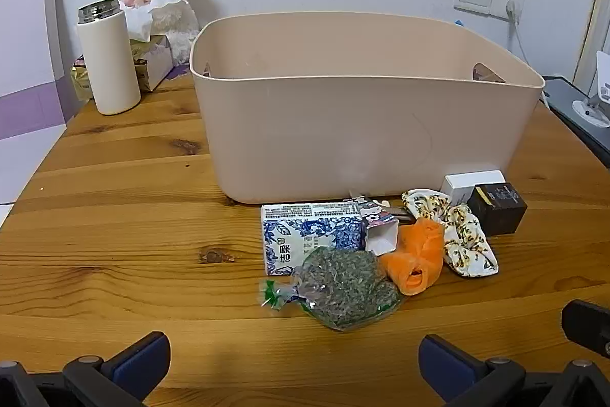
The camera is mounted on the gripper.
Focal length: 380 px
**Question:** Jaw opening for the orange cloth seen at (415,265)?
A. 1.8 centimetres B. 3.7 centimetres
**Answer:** B.

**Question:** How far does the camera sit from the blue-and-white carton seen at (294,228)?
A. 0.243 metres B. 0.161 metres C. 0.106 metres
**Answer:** A.

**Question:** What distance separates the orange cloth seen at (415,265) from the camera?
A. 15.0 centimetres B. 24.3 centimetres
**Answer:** B.

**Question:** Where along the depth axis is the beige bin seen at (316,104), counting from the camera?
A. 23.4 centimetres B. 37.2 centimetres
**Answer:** A.

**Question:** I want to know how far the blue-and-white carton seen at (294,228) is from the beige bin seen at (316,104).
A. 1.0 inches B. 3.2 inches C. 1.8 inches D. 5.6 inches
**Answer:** B.

